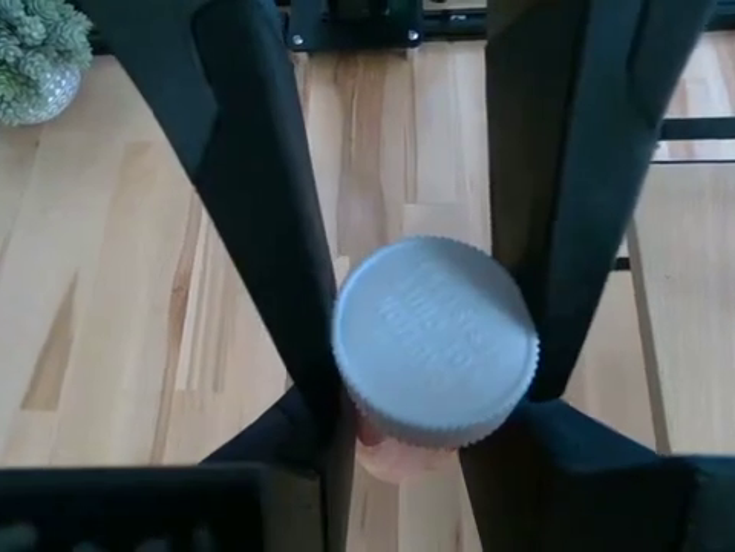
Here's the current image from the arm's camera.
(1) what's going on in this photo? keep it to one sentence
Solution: two black gripper fingers are holding a bottle with a round ridged cap above a light wooden surface, with part of a plant in the corner.
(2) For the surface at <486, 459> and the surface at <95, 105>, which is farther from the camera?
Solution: surface at <95, 105>
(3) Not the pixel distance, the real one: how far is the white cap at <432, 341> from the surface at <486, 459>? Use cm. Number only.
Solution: 2.8
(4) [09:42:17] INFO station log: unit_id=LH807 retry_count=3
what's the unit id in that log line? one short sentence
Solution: the unit id is LH807.
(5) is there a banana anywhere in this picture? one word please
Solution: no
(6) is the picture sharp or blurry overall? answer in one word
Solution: blurry
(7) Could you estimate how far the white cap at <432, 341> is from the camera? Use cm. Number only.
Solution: 6.5
